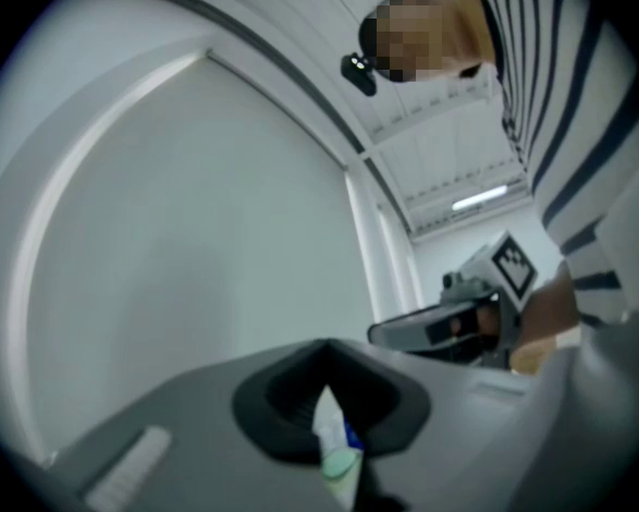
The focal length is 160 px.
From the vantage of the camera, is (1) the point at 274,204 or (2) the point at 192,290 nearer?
(2) the point at 192,290

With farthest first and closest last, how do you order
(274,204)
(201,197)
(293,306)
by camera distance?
1. (274,204)
2. (293,306)
3. (201,197)

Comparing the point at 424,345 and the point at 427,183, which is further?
the point at 427,183

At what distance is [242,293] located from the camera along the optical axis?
423mm

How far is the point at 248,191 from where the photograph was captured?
54.5 centimetres

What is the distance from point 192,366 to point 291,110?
1498mm

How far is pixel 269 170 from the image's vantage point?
26.36 inches

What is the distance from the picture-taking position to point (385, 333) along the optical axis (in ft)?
0.45

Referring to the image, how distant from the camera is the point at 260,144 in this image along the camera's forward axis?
2.192ft

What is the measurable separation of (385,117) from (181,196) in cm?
192.6

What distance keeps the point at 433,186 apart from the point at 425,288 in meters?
2.31

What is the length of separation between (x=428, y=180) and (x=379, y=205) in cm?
100.3

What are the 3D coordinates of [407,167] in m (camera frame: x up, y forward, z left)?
(1.270, 1.995, -1.244)

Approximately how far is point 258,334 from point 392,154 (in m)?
2.32

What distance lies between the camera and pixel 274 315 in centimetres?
48.5

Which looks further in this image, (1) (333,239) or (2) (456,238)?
(2) (456,238)

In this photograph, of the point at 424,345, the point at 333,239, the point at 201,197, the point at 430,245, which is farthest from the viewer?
the point at 430,245

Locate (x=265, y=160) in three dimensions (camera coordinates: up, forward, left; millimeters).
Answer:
(430, 663, 247)

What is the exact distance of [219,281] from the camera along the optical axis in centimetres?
38.1

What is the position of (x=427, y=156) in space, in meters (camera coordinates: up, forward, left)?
(1.376, 1.797, -1.465)

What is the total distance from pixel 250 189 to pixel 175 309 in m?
0.46

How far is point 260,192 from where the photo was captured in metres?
0.59

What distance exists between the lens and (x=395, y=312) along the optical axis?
3.459 feet
